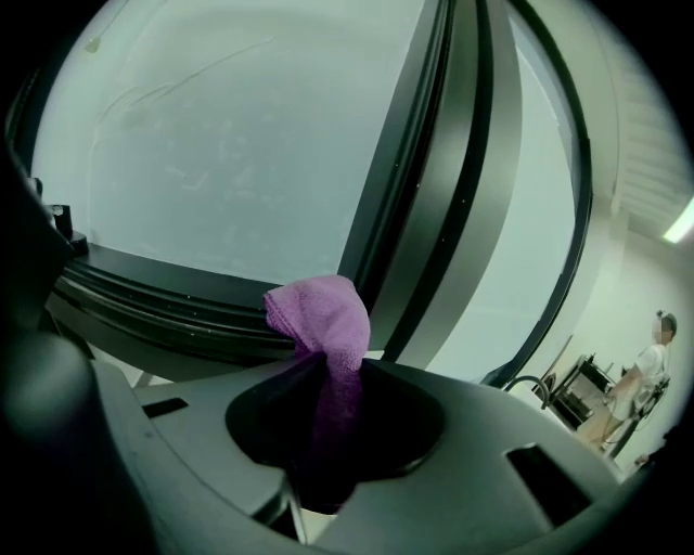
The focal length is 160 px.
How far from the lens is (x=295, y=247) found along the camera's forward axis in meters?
0.170

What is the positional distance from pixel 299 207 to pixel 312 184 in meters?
0.026

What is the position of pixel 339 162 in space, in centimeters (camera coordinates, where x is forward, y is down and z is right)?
(14.5, -11.5, -0.7)

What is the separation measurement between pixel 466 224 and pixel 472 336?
37.5 cm

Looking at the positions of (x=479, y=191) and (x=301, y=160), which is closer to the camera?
(x=479, y=191)

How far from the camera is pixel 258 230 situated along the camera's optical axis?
6.00 inches

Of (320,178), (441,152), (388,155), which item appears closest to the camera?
(441,152)

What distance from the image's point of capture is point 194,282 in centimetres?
14.8

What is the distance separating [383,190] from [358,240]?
49 mm

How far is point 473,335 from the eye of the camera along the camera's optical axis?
332 millimetres

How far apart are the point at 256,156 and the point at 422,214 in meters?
0.156

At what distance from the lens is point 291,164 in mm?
135

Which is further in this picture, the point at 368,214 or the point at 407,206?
the point at 368,214

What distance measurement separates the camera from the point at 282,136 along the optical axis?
12.1cm

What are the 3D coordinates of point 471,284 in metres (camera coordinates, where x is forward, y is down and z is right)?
(0.121, 0.007, 0.106)

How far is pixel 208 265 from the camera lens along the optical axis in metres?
0.148

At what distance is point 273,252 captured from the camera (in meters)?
0.165

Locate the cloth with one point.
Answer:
(320, 315)

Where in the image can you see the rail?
(163, 289)
